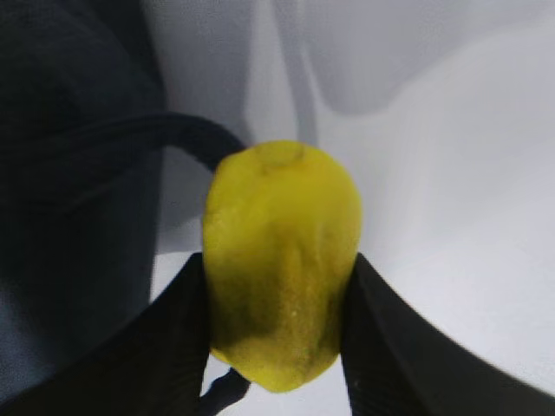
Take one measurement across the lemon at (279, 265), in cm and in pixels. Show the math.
Real span ≈ 3.6 cm
Endpoints: (203, 252), (348, 278)
Span in the image = √((348 - 203)² + (278 - 252)²) = 147 px
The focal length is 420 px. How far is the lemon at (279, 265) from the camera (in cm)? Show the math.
Distance from the camera = focal length × real span / span in the image = 420 × 3.6 / 147 = 10.3 cm
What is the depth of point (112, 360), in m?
0.07
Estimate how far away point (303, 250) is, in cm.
10.2
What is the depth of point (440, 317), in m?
0.20
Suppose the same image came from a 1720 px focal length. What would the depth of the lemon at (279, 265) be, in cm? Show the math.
Distance from the camera = focal length × real span / span in the image = 1720 × 3.6 / 147 = 42.1 cm
